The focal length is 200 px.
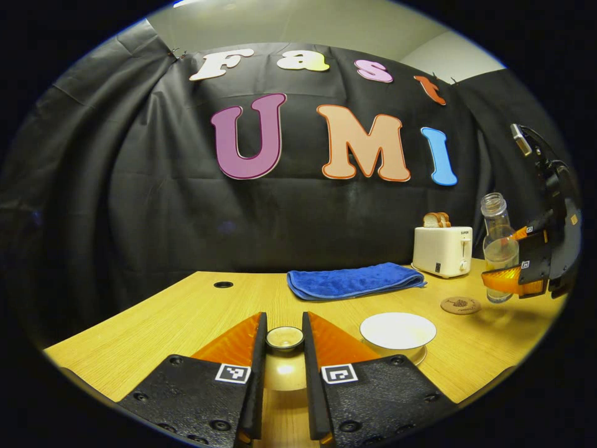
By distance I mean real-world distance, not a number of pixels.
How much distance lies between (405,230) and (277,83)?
0.819m

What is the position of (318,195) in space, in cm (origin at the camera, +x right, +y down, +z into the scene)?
(6.4, -10.3, 63.2)

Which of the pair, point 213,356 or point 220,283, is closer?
point 213,356

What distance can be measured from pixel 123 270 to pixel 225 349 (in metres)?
0.677

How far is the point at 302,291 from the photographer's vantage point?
0.402 meters

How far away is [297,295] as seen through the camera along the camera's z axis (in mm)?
403

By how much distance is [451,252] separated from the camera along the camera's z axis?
0.433 meters

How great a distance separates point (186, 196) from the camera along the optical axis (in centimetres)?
58.4

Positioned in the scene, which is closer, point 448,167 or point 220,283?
point 220,283

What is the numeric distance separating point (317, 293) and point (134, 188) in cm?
66.6

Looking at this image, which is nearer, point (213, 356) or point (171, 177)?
point (213, 356)

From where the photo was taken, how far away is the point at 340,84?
633 millimetres

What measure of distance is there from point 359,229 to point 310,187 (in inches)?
8.72

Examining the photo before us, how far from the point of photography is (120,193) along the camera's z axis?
0.459 m

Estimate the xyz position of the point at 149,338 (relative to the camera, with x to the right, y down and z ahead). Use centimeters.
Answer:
(-20.4, 18.2, 17.4)

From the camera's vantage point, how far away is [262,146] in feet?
1.850

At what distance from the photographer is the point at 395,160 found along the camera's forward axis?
63.3cm

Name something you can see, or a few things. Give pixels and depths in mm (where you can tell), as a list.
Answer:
- open teacup [397, 331]: 165 mm
- lid [284, 338]
